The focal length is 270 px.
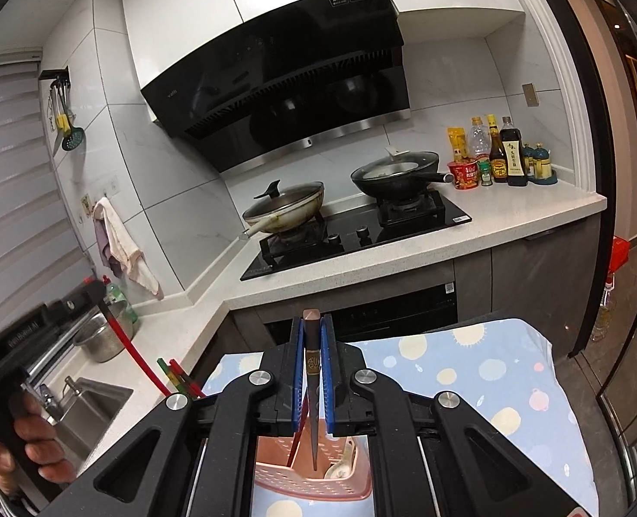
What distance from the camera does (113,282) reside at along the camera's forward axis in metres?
0.828

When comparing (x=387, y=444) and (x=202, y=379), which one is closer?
(x=387, y=444)

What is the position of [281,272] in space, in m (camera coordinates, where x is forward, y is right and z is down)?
(0.821, -0.113, 0.043)

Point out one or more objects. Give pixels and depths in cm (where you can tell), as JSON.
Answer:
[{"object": "sink", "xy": [91, 406]}, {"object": "blue dotted tablecloth", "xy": [485, 375], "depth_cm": 33.8}, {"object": "white spoon", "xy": [341, 466]}, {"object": "dark brown chopstick", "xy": [312, 414]}]

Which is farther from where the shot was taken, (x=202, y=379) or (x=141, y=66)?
(x=141, y=66)

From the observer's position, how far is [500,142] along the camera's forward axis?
797 millimetres

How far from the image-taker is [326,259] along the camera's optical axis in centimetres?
79.4

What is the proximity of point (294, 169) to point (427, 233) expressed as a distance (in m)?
0.698

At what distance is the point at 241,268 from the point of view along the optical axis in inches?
38.41

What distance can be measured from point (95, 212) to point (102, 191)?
0.251 ft

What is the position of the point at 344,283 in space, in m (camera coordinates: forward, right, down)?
(0.702, 0.069, 0.065)

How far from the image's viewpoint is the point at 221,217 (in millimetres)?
1143

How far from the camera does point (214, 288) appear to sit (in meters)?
0.887

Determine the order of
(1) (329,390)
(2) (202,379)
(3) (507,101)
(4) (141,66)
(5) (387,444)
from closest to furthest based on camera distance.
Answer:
(5) (387,444)
(1) (329,390)
(2) (202,379)
(4) (141,66)
(3) (507,101)

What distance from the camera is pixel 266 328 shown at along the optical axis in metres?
0.826

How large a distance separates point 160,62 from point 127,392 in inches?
41.01

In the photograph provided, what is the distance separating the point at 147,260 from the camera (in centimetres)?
77.2

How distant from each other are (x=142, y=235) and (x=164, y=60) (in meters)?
0.630
